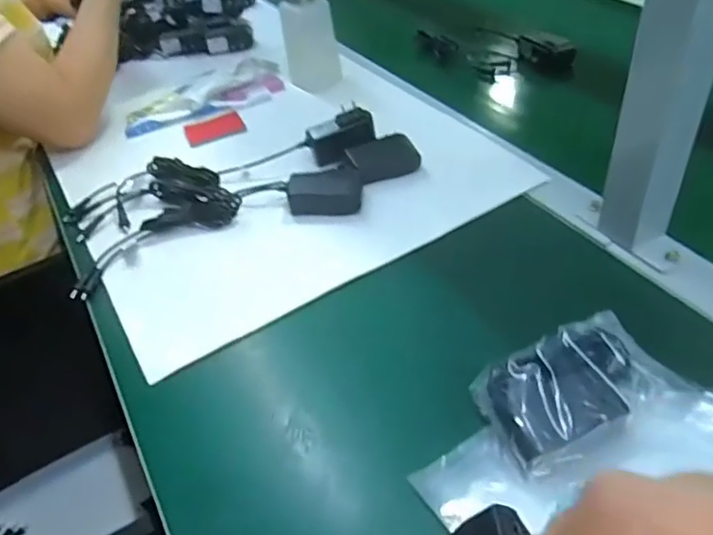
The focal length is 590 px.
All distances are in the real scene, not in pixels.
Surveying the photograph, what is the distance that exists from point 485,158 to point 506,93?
0.780 feet

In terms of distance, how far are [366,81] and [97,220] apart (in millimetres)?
385

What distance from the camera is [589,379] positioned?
1.211 feet

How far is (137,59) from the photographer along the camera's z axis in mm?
936

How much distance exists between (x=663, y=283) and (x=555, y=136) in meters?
0.374

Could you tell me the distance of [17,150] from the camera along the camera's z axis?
0.742 metres

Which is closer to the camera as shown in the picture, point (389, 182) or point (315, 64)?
point (389, 182)

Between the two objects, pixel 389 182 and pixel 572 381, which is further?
pixel 389 182

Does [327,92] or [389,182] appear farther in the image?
[327,92]

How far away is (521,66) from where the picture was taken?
2.629 ft

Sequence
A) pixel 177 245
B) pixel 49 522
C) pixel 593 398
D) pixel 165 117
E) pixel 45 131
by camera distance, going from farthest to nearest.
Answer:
pixel 49 522, pixel 165 117, pixel 45 131, pixel 177 245, pixel 593 398

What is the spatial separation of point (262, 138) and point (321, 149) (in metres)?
0.111

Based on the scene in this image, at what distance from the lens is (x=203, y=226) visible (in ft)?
1.917

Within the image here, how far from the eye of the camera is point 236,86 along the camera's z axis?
0.780 m

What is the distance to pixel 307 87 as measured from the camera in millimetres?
789

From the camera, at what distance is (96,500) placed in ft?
2.851

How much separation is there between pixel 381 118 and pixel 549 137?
25.7 cm

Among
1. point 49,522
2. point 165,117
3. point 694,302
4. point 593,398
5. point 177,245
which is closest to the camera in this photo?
point 593,398

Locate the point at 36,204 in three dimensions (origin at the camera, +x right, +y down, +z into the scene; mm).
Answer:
(-413, -81, 765)

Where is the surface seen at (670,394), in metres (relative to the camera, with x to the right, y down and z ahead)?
(0.206, 0.083, 0.389)

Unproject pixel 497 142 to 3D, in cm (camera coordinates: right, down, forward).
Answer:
(15.6, -13.9, 65.9)

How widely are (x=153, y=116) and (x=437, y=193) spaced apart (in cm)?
40.4

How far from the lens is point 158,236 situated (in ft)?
1.894
